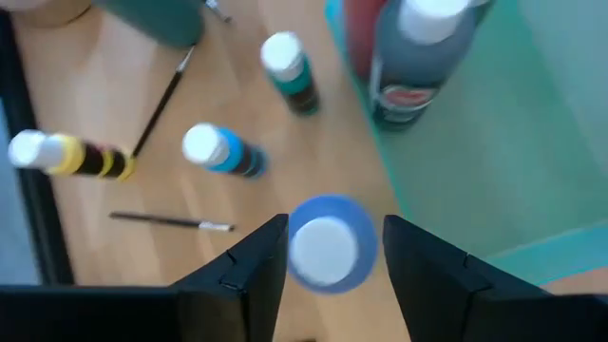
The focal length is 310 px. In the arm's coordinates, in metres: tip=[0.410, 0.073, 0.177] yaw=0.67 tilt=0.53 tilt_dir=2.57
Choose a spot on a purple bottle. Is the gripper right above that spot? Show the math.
Purple bottle: pixel (328, 245)
Spot straight below the gripper: (339, 226)
Gap right in the picture ≈ -0.005 m
Gap up in the picture ≈ -0.008 m
Picture right, in the arm's axes = (cos(yaw), sin(yaw)) = (cos(0.67), sin(0.67)) = (0.784, 0.621)
Picture up, in the arm's axes = (-sin(yaw), cos(yaw)) = (-0.621, 0.784)
Move = gap right * picture right + gap up * picture up = -0.005 * (0.784, 0.621) + (-0.008) * (-0.621, 0.784) = (0.001, -0.009) m
New position = tip + move = (0.410, 0.073) + (0.001, -0.009) = (0.411, 0.064) m
Length of the move = sqrt(0.001^2 + (-0.009)^2) = 0.009 m
Lined up (within 0.02 m)? 0.009 < 0.02, so yes
